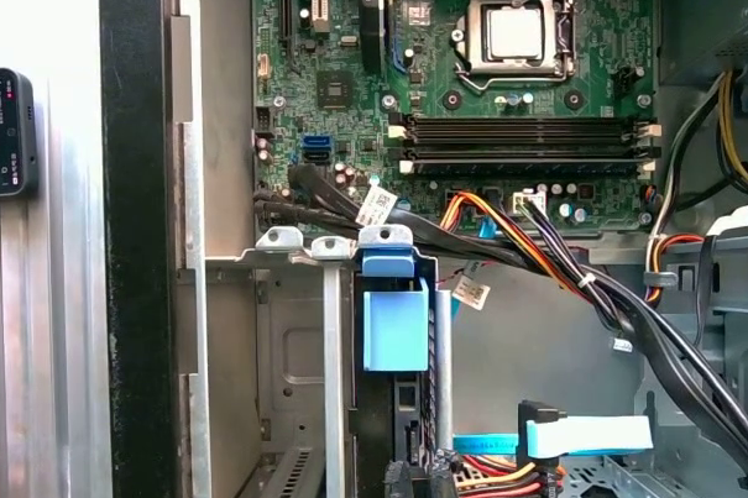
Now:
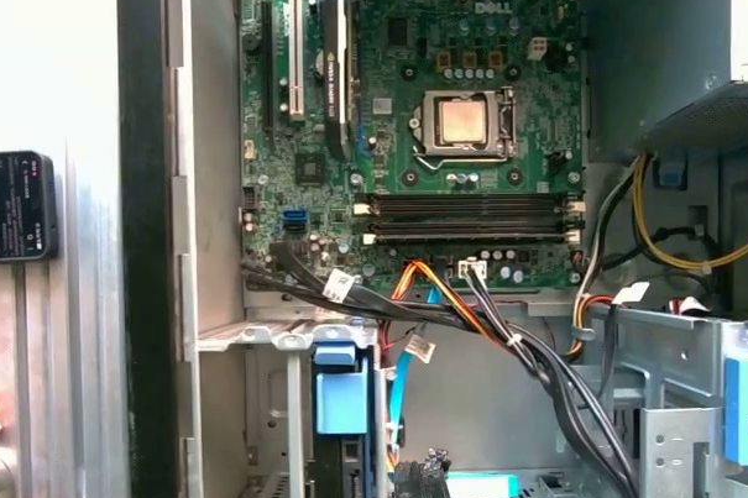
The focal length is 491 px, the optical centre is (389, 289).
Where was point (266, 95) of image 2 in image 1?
[283, 1]
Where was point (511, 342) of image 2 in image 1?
[584, 283]
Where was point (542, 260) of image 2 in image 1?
[606, 197]
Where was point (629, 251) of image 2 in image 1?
[707, 189]
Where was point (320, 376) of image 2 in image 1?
[368, 294]
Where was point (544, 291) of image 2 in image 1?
[606, 235]
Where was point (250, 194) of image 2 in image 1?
[264, 117]
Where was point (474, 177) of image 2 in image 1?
[527, 99]
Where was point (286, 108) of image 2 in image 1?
[307, 14]
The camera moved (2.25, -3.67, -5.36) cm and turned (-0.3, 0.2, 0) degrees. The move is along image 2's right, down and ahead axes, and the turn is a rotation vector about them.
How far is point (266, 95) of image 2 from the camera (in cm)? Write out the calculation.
Match in image 1: (283, 1)
Lens distortion: small
Without the rotation = (283, 1) rotated by (0.3, -0.2, 0) degrees = (281, -3)
Parallax in y = -3 - 95 = -98 px
Pixels from centre = -3 - 289 = -292 px
Depth = (focal length * move down - pixels from centre * move ahead) / parallax = (491 * (-3.67) - (-292) * (-5.36)) / (-98) = (-1801.97 - 1565.12) / (-98) = -3367.09 / (-98) = 34.4 cm
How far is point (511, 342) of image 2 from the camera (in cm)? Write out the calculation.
Match in image 1: (584, 283)
Lens distortion: small
Without the rotation = (584, 283) rotated by (0.3, -0.2, 0) degrees = (582, 280)
Parallax in x = 582 - 511 = 71 px
Pixels from centre = 582 - 389 = 193 px
Depth = (focal length * move right - pixels from centre * move ahead) / parallax = (491 * 2.25 - 193 * (-5.36)) / 71 = (1104.75 - (-1034.48)) / 71 = 2139.23 / 71 = 30.1 cm
